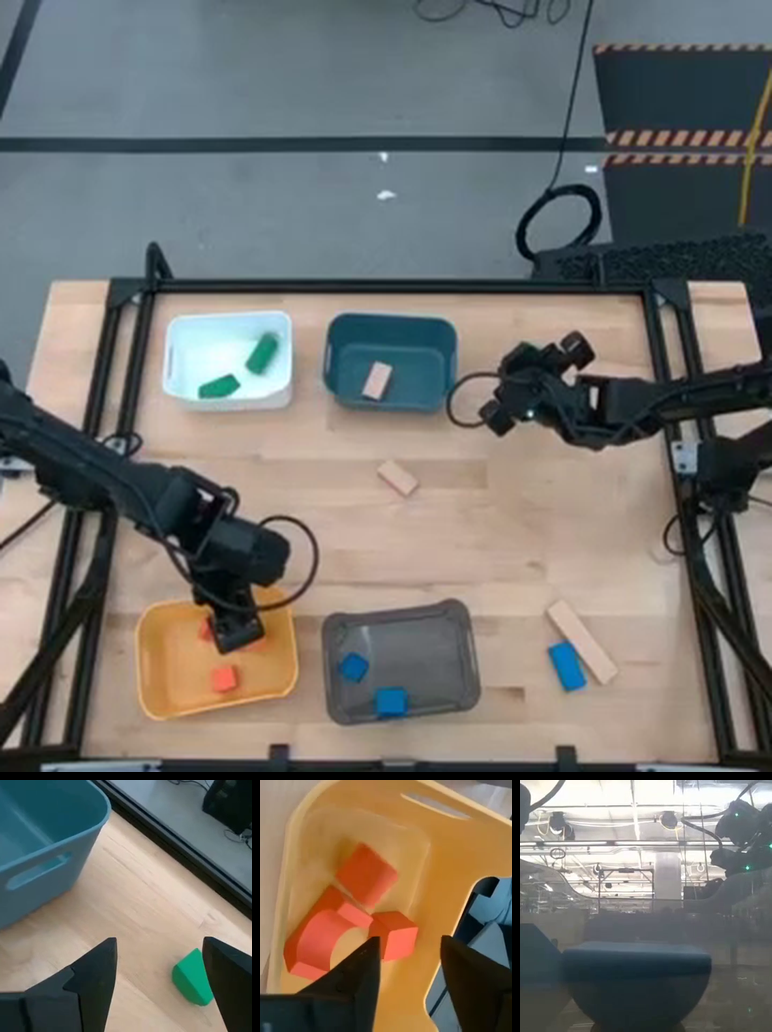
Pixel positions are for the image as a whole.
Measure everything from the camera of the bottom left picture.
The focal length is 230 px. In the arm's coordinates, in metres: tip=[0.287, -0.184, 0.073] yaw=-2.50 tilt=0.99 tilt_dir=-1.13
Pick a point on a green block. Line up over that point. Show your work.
Green block: pixel (192, 978)
Where the gripper would land: (118, 989)
Offset right in the image: about 0.055 m
Offset up in the image: about 0.008 m
Image right, in the arm's axes = (cos(yaw), sin(yaw)) = (cos(-2.50), sin(-2.50)) = (-0.801, -0.598)
Image up, in the arm's axes = (-sin(yaw), cos(yaw)) = (0.598, -0.801)
Move = offset right * image right + offset up * image up = 0.055 * (-0.801, -0.598) + 0.008 * (0.598, -0.801) = (-0.039, -0.039) m
New position = tip + move = (0.287, -0.184) + (-0.039, -0.039) = (0.248, -0.223) m
Distance to move = sqrt((-0.039)^2 + (-0.039)^2) = 0.055 m
Lined up to begin with (within 0.02 m)? 0.055 >= 0.02, so no
